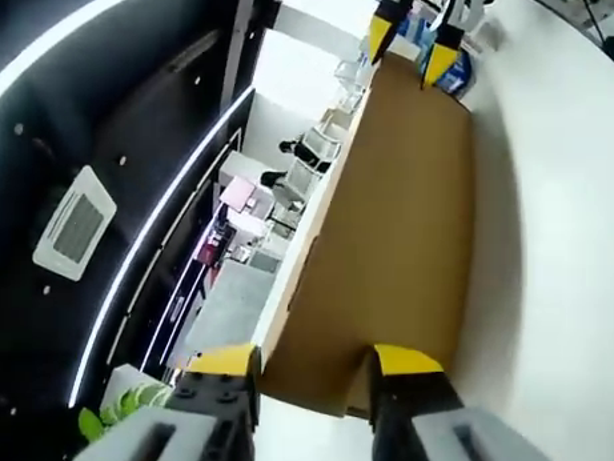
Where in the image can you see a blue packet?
(457, 71)

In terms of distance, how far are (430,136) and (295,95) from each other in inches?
214.20

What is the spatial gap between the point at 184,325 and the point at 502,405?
5860 mm

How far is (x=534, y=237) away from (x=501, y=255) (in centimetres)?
2.8

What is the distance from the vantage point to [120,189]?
8.958 ft

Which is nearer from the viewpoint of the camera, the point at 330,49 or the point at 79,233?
the point at 79,233

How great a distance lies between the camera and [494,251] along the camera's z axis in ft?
0.511

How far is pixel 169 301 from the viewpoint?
5.056m

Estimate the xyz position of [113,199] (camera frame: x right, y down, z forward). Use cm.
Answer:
(-222.8, -35.2, 265.7)

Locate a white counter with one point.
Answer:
(581, 276)

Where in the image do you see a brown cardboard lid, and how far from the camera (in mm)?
[401,249], 148 mm

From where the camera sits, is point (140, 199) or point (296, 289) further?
point (140, 199)

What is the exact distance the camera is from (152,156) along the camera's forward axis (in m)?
3.180

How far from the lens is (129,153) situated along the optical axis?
2.635m

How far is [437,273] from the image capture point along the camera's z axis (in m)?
0.154

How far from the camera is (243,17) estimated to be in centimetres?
333.7

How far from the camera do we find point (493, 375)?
0.112 meters

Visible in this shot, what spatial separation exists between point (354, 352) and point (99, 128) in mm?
2856

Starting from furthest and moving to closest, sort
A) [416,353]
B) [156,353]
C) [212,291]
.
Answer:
[156,353] > [212,291] > [416,353]

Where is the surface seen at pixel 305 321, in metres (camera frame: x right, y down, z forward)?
(-0.001, 0.040, 0.118)
